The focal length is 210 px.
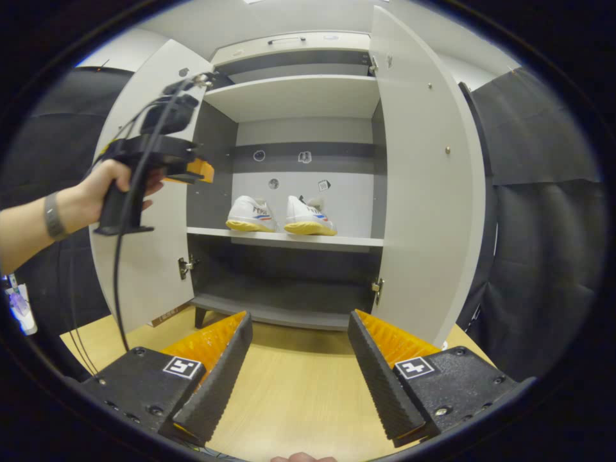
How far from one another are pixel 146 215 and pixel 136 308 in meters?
0.215

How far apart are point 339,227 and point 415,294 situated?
0.458m

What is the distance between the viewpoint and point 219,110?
52.5cm

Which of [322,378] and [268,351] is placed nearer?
[322,378]

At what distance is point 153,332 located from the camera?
0.381 meters

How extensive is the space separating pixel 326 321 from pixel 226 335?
338 mm

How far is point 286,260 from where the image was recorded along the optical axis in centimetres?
66.7

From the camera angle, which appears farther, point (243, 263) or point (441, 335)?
point (243, 263)

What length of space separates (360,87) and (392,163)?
31.5 centimetres

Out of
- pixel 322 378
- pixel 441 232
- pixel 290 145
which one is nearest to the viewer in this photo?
pixel 441 232

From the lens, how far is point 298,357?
1.314ft

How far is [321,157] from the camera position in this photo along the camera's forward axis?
25.27 inches

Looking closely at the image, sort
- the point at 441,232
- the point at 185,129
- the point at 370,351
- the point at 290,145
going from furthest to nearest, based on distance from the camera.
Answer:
the point at 290,145 > the point at 185,129 > the point at 441,232 > the point at 370,351

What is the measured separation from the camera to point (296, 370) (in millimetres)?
353

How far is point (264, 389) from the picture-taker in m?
0.283

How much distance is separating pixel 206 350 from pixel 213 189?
0.587 m

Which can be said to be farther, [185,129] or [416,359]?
[185,129]

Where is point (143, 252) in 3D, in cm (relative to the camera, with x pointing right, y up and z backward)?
(-32.4, -4.6, -30.7)

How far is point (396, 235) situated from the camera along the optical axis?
309 mm

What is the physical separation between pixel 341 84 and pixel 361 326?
590 millimetres

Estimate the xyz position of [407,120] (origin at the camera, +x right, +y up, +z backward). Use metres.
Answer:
(0.147, 0.184, -0.232)

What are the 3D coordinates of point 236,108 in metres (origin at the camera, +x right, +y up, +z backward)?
(-0.229, 0.465, -0.534)

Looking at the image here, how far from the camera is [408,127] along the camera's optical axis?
233 millimetres
